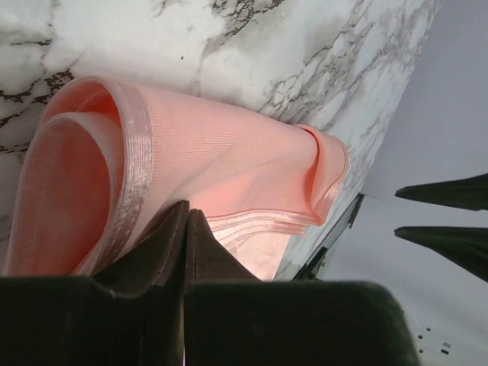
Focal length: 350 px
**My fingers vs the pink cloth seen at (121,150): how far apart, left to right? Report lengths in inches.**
0.5in to the left

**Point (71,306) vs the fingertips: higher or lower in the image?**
lower

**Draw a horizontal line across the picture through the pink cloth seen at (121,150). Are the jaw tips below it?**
yes

